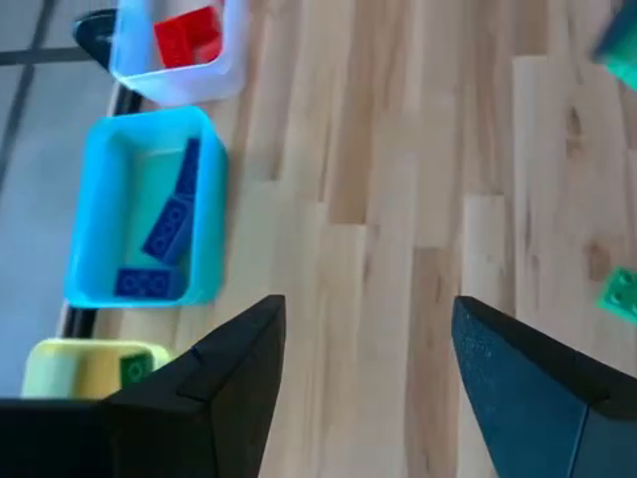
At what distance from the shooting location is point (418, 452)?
13.38 inches

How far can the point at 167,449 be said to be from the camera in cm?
4.5

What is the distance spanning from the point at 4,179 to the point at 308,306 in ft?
5.976

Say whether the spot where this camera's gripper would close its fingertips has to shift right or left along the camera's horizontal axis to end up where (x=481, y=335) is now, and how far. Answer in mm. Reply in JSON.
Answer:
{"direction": "right", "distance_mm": 19}

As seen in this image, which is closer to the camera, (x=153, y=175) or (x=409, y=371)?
(x=409, y=371)

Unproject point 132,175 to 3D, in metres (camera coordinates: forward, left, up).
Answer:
(0.477, 0.203, 0.069)

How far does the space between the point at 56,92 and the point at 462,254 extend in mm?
1946

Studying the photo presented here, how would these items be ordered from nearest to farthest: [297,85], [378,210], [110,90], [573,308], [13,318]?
[573,308] → [378,210] → [297,85] → [13,318] → [110,90]

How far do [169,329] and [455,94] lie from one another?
0.363 metres

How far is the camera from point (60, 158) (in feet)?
5.516

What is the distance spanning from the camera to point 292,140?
44.8 cm

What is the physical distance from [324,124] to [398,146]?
82 mm

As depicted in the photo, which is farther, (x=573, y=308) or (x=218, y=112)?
(x=218, y=112)

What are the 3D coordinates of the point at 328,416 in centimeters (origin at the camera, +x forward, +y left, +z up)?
(36.5, -0.9, -15.2)

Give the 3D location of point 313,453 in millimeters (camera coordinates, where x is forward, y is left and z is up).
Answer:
(360, 3, -181)

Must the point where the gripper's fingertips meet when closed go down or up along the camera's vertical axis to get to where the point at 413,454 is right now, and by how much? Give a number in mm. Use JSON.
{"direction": "down", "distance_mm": 154}

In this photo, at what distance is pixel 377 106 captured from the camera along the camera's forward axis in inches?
17.03

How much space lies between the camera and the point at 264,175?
17.52 inches

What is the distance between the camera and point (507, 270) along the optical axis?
0.359m

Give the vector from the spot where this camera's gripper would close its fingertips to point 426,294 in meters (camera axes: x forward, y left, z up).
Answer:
(0.263, -0.080, -0.028)

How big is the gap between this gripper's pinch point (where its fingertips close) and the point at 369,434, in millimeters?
284

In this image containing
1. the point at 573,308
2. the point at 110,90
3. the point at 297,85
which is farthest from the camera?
the point at 110,90

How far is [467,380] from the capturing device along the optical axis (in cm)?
9.7

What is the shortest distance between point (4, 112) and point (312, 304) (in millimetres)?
2016

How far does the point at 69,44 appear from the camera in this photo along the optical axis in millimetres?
1849

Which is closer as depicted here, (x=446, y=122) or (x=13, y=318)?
(x=446, y=122)

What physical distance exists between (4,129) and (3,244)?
512 mm
